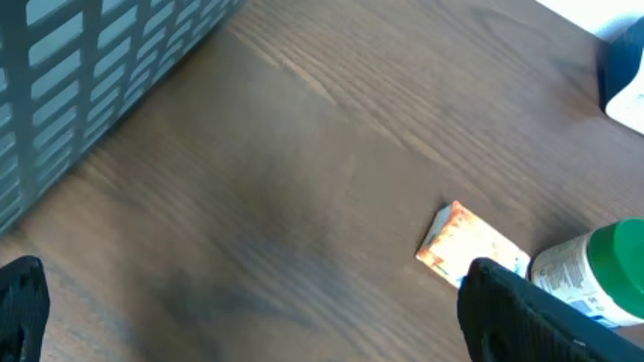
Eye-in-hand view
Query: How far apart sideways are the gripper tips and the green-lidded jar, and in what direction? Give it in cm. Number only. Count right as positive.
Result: +24.8
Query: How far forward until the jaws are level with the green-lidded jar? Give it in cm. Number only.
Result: 17.5
